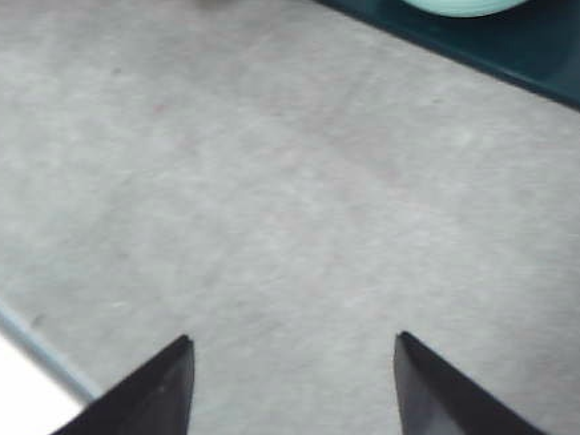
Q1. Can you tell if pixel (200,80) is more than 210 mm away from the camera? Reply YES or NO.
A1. YES.

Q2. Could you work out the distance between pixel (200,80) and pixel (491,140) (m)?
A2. roughly 0.170 m

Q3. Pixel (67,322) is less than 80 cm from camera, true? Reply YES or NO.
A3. YES.

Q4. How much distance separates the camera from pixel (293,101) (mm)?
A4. 336 mm, roughly.

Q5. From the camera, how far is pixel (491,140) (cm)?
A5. Maybe 30.0 cm.

